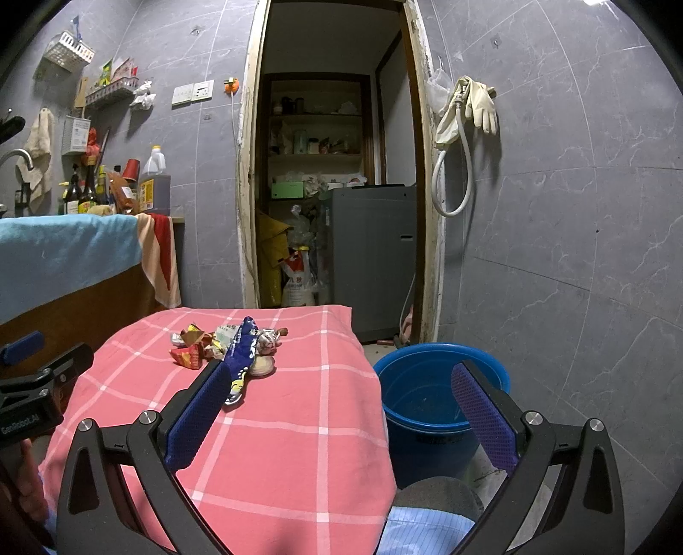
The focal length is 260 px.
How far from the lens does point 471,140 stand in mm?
802

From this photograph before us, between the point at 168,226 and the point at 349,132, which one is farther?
the point at 349,132

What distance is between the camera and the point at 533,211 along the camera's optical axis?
1.902ft

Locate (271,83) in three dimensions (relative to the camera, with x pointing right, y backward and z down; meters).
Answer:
(-0.600, -1.766, -1.789)

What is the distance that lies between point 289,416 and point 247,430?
0.049 metres

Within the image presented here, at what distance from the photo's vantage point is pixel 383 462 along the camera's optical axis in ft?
0.748

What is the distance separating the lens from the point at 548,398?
51.2 centimetres

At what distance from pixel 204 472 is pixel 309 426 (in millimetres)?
122

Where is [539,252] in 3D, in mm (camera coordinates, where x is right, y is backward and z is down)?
(566, -578, -89)

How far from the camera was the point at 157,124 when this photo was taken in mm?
683

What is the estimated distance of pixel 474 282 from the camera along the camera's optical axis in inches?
35.92

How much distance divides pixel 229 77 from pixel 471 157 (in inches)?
38.68

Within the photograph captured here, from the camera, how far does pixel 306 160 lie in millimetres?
2010

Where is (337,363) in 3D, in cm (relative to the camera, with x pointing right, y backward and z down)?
(-0.3, -34.5, 10.7)

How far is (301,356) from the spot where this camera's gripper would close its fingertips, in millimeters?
256

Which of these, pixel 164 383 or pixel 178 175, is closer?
pixel 164 383

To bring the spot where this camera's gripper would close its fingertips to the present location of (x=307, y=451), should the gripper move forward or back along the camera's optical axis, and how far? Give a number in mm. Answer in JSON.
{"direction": "forward", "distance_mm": 86}

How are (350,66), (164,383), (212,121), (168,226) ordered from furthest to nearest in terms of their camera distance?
1. (350,66)
2. (212,121)
3. (168,226)
4. (164,383)

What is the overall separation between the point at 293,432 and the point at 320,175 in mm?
2121

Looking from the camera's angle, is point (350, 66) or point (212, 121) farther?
point (350, 66)

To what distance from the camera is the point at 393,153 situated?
170.4 cm

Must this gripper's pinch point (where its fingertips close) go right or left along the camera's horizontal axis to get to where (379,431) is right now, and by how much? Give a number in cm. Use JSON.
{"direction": "right", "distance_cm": 4.6}

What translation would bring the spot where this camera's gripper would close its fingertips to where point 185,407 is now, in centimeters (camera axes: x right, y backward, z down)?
(-5.3, 5.9, 0.5)

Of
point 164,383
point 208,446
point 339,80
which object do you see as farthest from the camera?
point 339,80

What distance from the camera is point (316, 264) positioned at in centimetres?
187.7

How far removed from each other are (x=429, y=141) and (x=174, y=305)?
3.604 feet

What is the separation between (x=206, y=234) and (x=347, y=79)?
79.29 inches
